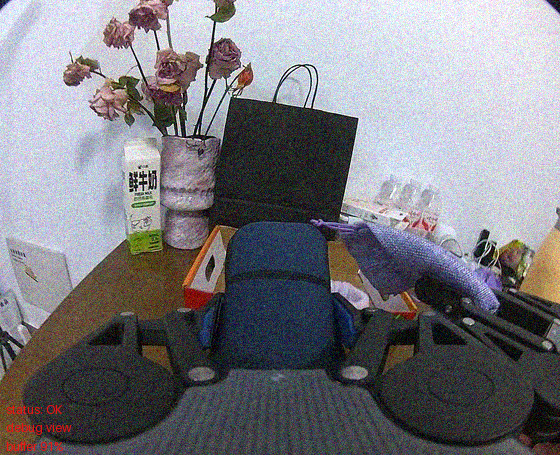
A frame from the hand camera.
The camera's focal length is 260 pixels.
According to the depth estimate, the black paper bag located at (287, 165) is 490mm from the camera.
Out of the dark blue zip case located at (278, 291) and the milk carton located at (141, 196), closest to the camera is the dark blue zip case.
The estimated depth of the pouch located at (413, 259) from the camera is 160mm.
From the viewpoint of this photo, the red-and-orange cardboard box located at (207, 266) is 409mm away.
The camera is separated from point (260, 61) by 505mm.
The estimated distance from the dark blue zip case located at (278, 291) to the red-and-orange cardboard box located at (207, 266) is 304mm.
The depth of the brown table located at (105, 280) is 386mm.
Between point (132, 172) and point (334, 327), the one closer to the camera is point (334, 327).
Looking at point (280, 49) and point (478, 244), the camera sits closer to point (280, 49).
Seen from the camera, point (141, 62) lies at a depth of 482mm.
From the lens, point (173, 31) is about 458mm away.
